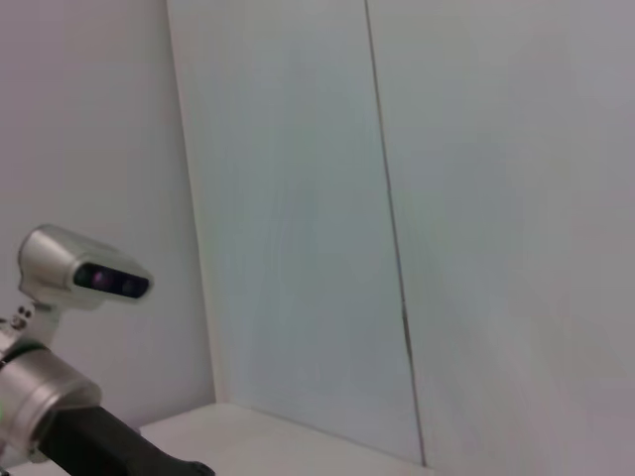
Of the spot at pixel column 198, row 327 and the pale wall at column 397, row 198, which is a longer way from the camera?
The spot at pixel column 198, row 327.
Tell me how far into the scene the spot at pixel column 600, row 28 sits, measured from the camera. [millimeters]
~422 mm.
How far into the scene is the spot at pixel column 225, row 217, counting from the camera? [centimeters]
~84.7 cm.
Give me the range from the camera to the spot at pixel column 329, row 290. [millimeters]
~687 mm.
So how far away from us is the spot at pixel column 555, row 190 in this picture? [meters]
~0.459 m.
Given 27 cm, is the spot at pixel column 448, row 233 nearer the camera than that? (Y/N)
N.
